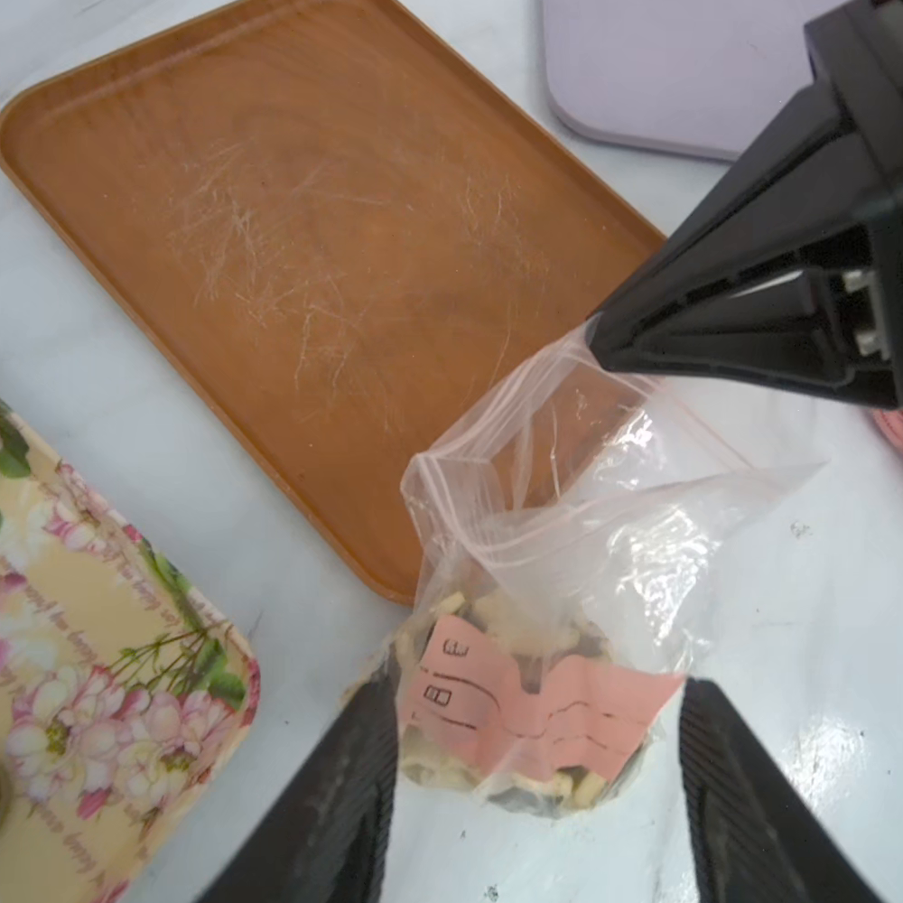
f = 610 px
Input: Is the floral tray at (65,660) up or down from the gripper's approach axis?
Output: It's down in the gripper's frame.
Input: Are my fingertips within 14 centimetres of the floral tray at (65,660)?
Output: No
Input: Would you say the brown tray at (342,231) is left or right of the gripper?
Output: Hmm, left.
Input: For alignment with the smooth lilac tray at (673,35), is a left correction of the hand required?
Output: No
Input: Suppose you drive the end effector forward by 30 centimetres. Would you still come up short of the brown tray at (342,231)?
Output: No
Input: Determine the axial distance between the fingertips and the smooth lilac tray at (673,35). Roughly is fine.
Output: Around 41 centimetres forward.
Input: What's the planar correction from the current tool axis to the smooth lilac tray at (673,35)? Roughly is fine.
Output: Go 9 centimetres right and 9 centimetres up.
